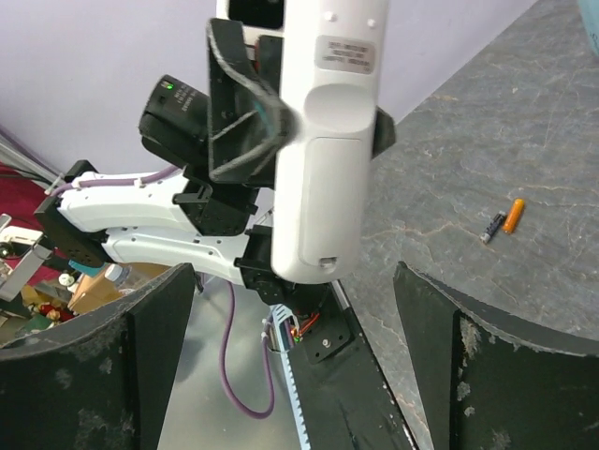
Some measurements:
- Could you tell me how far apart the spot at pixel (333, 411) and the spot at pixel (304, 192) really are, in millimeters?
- Approximately 353 mm
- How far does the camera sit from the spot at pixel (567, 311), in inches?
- Approximately 13.0 in
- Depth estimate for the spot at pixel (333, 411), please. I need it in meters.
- Approximately 0.427 m
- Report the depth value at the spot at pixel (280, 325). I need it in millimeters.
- Approximately 579 mm
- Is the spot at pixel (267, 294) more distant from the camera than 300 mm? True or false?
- True
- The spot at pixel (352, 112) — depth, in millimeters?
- Approximately 161 mm
